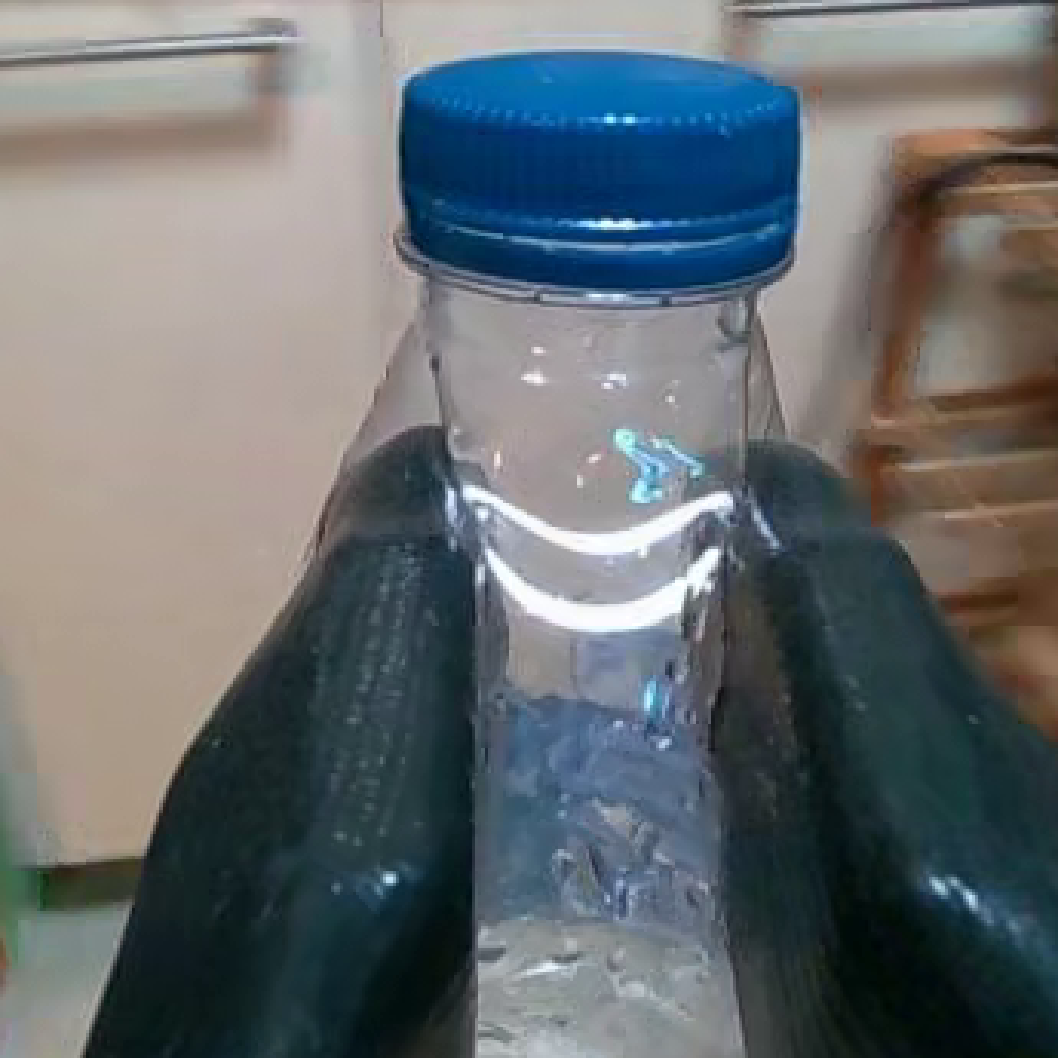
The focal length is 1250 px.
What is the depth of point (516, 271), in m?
0.079
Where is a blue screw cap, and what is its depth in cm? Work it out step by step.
Position in the image: (602, 161)
Endpoints: (400, 173), (798, 173)
Size in the image = 798 − 400 = 398 px
Physical size ≈ 2.6 cm
Distance = focal length × physical size ÷ size in the image = 1250 × 2.6 ÷ 398 = 8.2 cm
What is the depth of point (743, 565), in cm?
8.0
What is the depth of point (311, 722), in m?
0.063
